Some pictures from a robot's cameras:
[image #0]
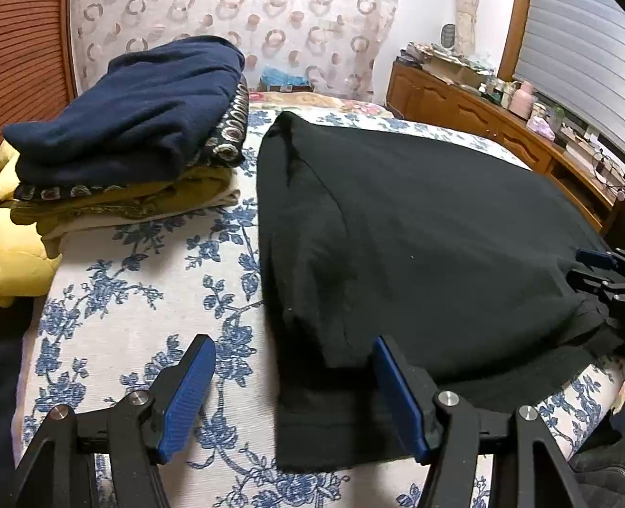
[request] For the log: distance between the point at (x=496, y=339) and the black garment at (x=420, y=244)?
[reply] Roughly 7.7cm
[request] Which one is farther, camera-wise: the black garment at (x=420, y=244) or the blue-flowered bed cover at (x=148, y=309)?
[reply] The black garment
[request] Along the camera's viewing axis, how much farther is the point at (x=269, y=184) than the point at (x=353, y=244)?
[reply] Roughly 5.1cm
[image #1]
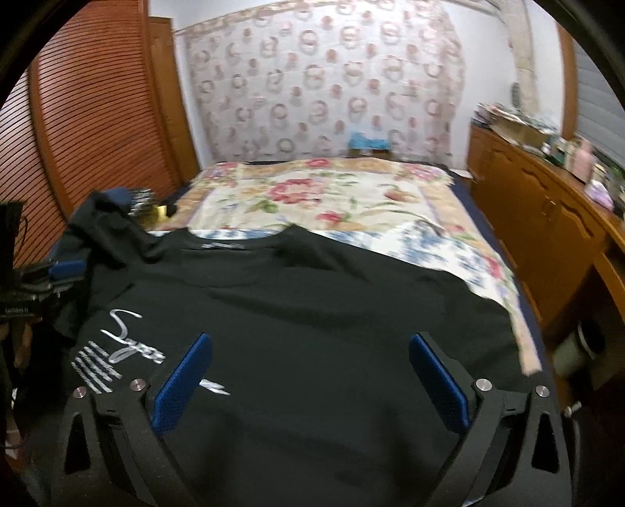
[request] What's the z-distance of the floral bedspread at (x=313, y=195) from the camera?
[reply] Roughly 99.5cm
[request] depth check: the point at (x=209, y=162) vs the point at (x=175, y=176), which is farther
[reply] The point at (x=209, y=162)
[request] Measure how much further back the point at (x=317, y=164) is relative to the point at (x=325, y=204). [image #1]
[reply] Roughly 32.9cm
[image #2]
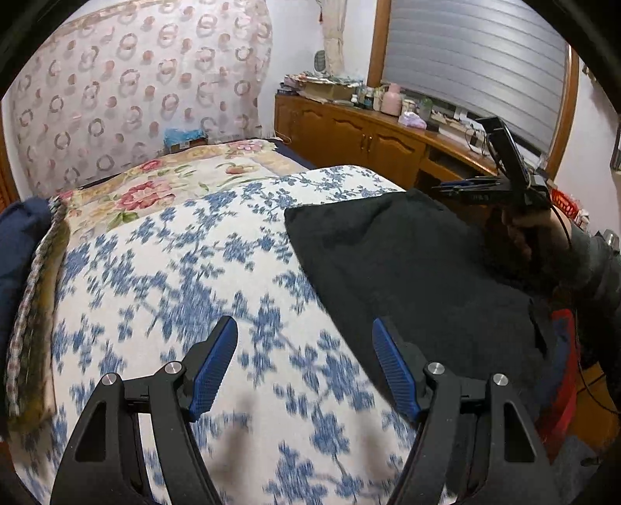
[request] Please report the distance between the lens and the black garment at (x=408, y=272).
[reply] Roughly 22.7cm
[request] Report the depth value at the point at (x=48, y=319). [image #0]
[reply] Roughly 11.4cm
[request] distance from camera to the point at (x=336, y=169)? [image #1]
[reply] Roughly 118.4cm
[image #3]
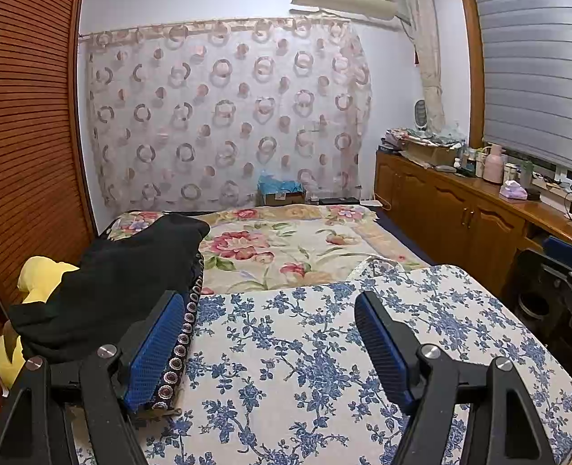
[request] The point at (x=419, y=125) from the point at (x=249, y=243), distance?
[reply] Roughly 187.7cm
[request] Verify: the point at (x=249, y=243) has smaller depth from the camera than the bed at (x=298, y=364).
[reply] No
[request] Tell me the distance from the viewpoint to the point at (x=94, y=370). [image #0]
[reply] Roughly 10.4cm
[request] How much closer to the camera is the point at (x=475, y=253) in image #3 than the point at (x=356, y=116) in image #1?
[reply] 37.2cm
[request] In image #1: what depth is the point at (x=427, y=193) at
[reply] Roughly 97.2cm
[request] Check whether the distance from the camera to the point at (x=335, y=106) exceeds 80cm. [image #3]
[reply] Yes
